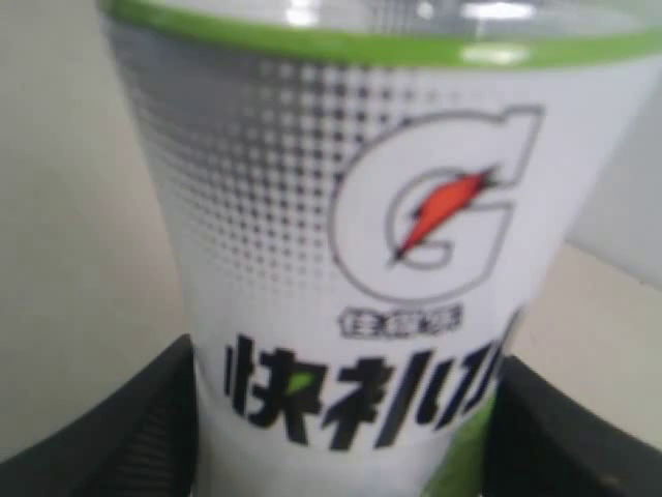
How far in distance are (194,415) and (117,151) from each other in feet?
0.844

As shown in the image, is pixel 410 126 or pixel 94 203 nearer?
pixel 410 126

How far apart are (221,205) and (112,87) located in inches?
14.54

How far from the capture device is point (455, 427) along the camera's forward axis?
0.271 feet

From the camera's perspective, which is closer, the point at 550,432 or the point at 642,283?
the point at 550,432

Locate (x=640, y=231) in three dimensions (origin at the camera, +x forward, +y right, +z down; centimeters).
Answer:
(27.3, 16.5, 0.0)

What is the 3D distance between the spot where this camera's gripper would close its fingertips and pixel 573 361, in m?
0.159

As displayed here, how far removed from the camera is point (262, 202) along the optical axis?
0.060m

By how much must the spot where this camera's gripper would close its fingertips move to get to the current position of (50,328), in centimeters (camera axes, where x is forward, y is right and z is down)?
(9.1, -11.6, 0.7)

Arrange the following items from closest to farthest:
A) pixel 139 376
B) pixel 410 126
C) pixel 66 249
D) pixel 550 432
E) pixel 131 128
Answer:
pixel 410 126 < pixel 550 432 < pixel 139 376 < pixel 66 249 < pixel 131 128

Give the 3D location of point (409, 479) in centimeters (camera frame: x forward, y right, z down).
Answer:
(8.1, 1.2, 3.9)

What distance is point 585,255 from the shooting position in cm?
29.5

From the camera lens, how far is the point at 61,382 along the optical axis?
0.193 metres

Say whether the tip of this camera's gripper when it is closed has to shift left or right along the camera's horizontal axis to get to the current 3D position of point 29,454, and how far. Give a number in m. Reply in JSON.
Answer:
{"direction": "left", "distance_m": 0.043}

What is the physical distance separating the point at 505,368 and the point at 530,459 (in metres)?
0.021

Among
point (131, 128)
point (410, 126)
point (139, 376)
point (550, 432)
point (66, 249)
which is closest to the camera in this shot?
point (410, 126)

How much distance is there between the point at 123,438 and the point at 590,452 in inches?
2.59

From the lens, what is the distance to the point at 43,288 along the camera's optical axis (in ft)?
0.747

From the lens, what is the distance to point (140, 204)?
28.2cm

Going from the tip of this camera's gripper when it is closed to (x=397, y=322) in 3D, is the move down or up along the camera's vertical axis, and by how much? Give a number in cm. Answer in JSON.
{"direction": "up", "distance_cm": 2.2}

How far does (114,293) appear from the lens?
0.755 feet

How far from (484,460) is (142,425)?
0.204 ft

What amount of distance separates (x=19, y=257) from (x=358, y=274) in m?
0.231

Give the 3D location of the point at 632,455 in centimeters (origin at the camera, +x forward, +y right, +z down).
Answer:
(7.0, 4.1, 3.1)

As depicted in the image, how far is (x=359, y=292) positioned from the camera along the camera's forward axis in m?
0.063

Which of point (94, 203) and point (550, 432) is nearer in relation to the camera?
point (550, 432)

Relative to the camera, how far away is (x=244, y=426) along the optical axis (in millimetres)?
77
